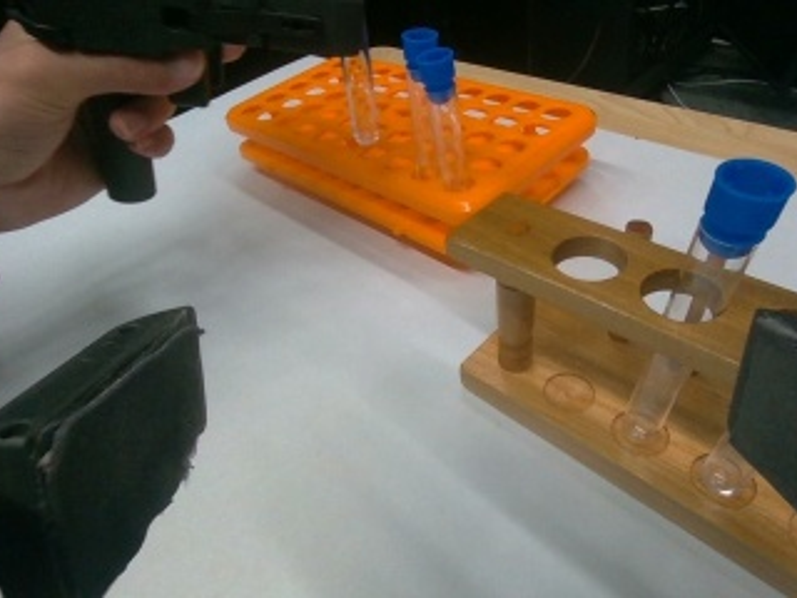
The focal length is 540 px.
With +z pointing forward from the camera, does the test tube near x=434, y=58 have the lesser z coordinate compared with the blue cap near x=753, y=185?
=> No
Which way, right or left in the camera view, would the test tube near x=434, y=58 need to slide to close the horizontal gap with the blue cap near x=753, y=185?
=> Right
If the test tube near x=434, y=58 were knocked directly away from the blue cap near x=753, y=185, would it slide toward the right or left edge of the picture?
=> Left
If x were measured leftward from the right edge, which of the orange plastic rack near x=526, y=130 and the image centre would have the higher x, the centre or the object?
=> The centre
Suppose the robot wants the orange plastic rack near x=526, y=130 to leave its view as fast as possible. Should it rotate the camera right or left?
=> Left
